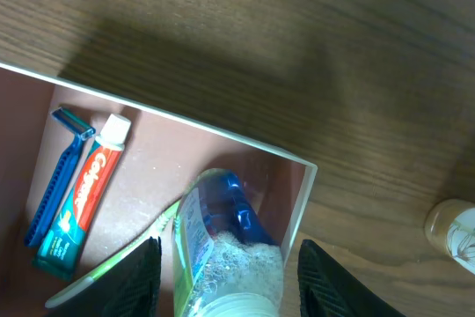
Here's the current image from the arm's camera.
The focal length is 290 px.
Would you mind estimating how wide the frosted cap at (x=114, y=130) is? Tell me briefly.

It measures about 1.7 centimetres.

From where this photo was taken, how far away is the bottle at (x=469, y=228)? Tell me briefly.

It's roughly 20.4 centimetres from the lens.

